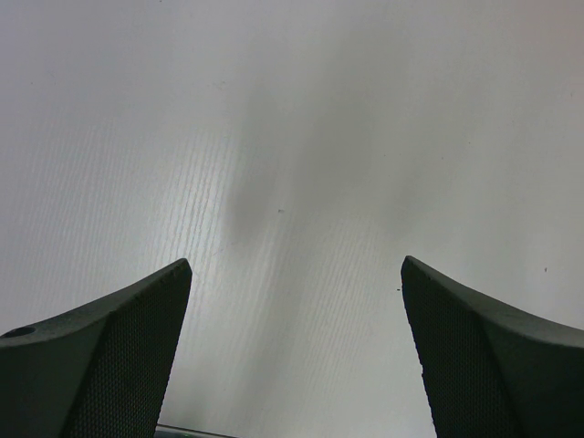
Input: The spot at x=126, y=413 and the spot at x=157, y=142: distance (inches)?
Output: About 8.4 in.
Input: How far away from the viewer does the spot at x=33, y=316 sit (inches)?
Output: About 10.7 in from the camera.
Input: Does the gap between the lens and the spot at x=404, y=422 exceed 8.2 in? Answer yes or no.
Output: yes
